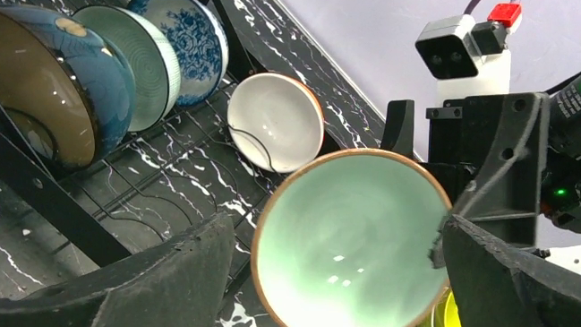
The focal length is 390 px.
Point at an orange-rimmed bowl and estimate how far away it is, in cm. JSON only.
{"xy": [276, 121], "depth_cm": 46.8}
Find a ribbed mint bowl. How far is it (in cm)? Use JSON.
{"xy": [153, 69], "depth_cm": 33.0}
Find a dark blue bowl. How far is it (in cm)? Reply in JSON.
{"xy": [28, 89], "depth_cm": 26.6}
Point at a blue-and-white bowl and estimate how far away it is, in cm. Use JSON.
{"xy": [185, 44], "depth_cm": 42.5}
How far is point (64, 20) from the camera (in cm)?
26.0
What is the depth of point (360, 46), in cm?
77.9
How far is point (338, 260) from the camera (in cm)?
24.6
